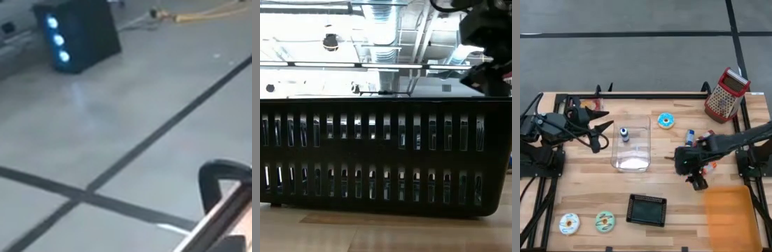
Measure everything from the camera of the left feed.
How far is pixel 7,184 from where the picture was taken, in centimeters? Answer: 283.6 cm
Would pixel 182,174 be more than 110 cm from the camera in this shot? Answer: Yes
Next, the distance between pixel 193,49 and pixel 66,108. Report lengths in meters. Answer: 1.128 m
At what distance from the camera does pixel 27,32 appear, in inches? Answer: 167.5 in
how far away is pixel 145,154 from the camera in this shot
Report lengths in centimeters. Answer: 273.3 cm
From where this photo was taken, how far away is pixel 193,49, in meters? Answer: 4.027 m
